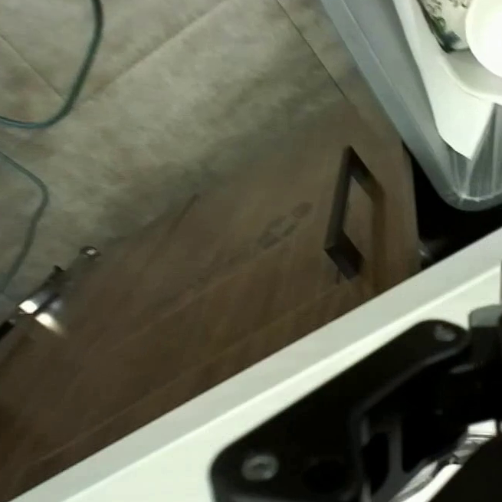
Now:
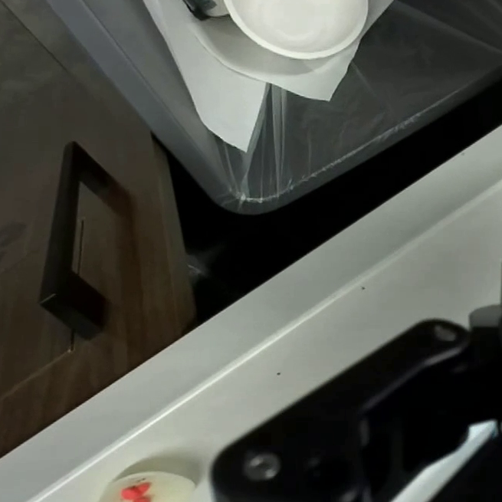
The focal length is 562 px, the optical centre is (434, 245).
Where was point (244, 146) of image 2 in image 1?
[468, 154]
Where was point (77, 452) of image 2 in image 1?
[338, 343]
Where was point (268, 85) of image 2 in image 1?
[494, 104]
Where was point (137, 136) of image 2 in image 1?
[391, 143]
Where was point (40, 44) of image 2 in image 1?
[329, 76]
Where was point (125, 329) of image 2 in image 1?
[372, 274]
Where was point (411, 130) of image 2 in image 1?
out of view
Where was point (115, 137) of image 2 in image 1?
[376, 144]
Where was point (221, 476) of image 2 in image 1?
on the gripper
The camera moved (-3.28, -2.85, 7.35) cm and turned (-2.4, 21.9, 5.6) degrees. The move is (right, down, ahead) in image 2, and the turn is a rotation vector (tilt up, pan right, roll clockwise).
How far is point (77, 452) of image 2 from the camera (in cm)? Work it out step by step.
Same point in image 1: (338, 343)
Lens distortion: small
Without the rotation = (338, 343) rotated by (2.4, -21.9, -5.6) degrees = (102, 353)
Parallax in y = 353 - 452 = -99 px
Pixels from centre = 353 - 245 = 108 px
Depth = (focal length * move down - pixels from centre * move ahead) / parallax = (562 * (-2.85) - 108 * 7.35) / (-99) = (-1601.7 - 793.8) / (-99) = -2395.5 / (-99) = 24.2 cm
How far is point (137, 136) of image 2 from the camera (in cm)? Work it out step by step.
Same point in image 1: (391, 143)
Lens distortion: small
Without the rotation = (391, 143) rotated by (2.4, -21.9, -5.6) degrees = (142, 122)
Parallax in y = 122 - 136 = -14 px
Pixels from centre = 122 - 245 = -123 px
Depth = (focal length * move down - pixels from centre * move ahead) / parallax = (562 * (-2.85) - (-123) * 7.35) / (-14) = (-1601.7 - (-904.05)) / (-14) = -697.65 / (-14) = 49.8 cm
